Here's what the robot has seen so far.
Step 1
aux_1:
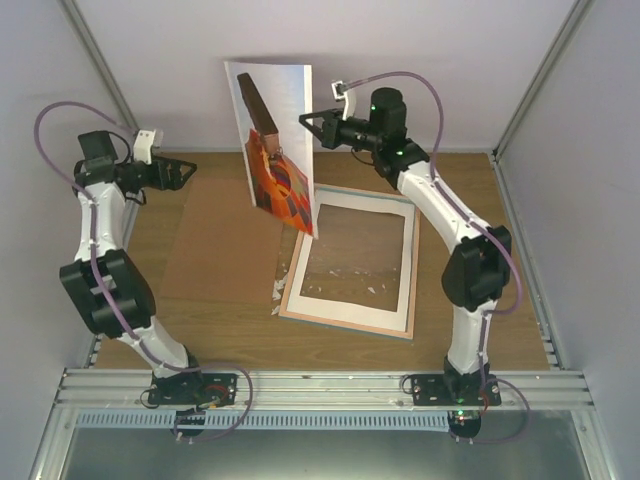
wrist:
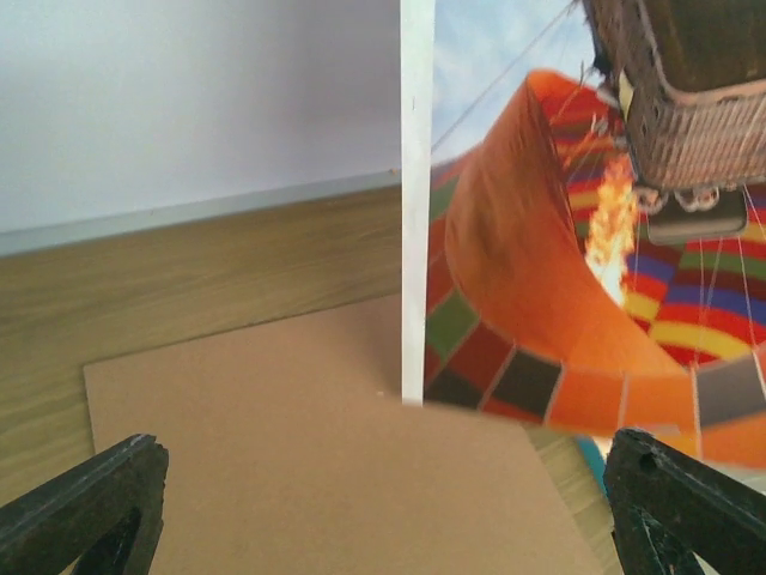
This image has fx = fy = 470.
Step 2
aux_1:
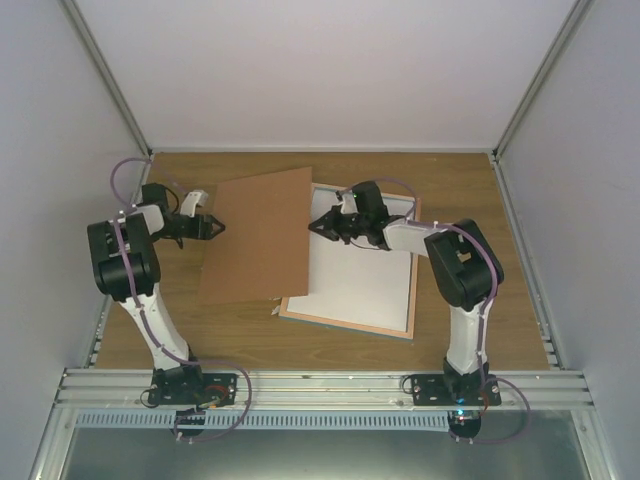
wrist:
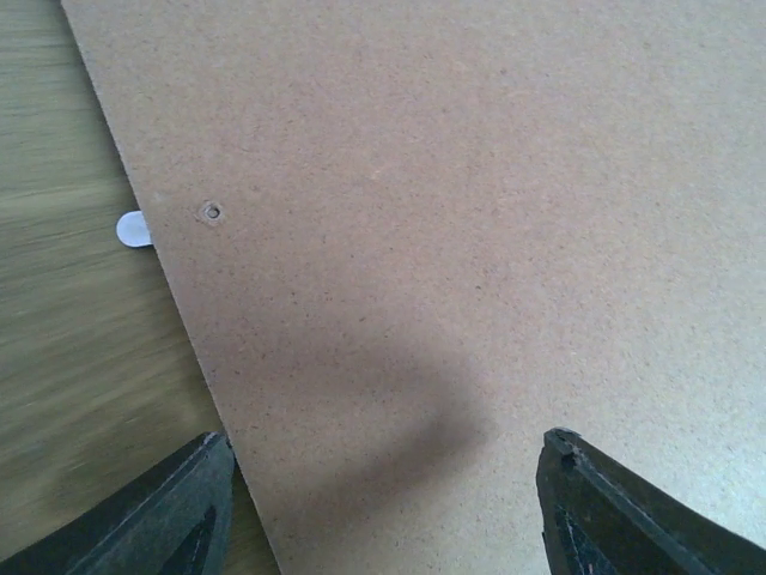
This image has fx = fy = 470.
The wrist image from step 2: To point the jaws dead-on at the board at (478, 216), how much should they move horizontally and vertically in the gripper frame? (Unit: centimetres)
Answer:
2.7 centimeters right; 3.3 centimeters up.
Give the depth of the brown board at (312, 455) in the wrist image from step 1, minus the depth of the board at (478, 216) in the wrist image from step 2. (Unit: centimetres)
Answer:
20.0 centimeters.
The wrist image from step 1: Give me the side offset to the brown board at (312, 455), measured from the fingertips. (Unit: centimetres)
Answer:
5.0 centimeters left.
